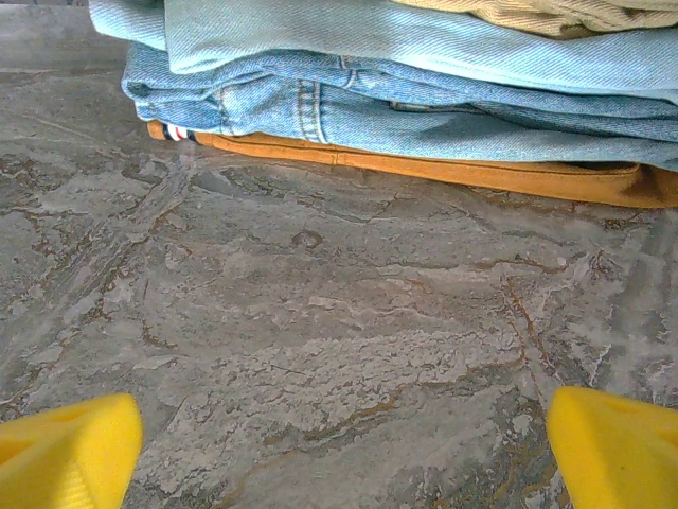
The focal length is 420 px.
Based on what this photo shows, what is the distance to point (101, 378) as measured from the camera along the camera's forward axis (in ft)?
0.518

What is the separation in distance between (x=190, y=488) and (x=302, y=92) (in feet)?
0.564

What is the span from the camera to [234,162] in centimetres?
23.6

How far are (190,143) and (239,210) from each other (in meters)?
0.066

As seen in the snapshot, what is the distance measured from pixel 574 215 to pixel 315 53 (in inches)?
6.16

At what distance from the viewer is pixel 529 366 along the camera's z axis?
166mm

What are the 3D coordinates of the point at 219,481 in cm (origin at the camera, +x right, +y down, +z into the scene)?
(-4.0, 7.6, 13.8)

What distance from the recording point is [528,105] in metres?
0.203

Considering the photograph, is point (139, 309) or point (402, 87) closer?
point (139, 309)

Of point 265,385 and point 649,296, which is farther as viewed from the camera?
point 649,296

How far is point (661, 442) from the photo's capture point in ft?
0.216

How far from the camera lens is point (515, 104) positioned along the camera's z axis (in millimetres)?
204

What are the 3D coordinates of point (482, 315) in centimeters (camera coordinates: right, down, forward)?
(6.2, 2.6, 18.0)

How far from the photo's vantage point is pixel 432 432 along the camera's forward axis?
15.0 centimetres

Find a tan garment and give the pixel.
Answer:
(551,14)

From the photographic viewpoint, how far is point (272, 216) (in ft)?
0.695

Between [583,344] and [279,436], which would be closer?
[279,436]

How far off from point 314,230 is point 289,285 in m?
0.034
